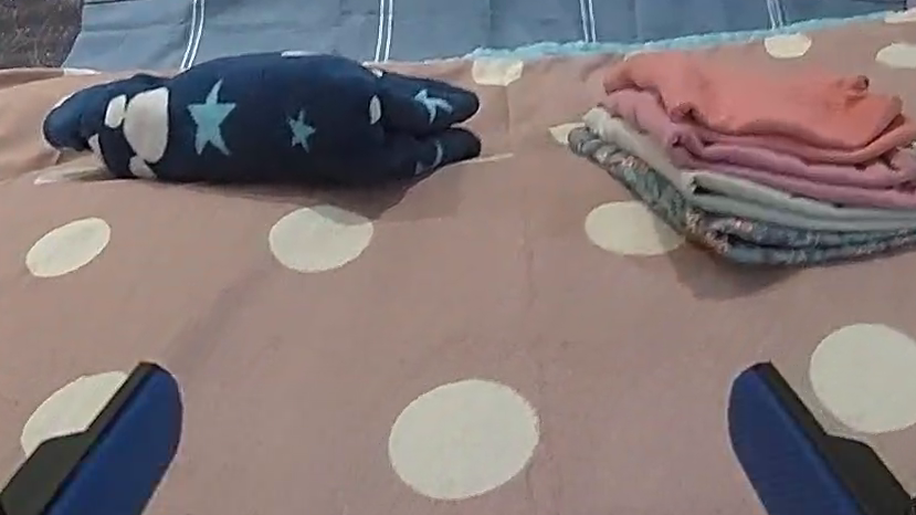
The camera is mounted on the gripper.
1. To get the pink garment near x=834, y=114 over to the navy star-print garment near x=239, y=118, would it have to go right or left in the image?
left
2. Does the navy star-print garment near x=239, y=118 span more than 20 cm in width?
no
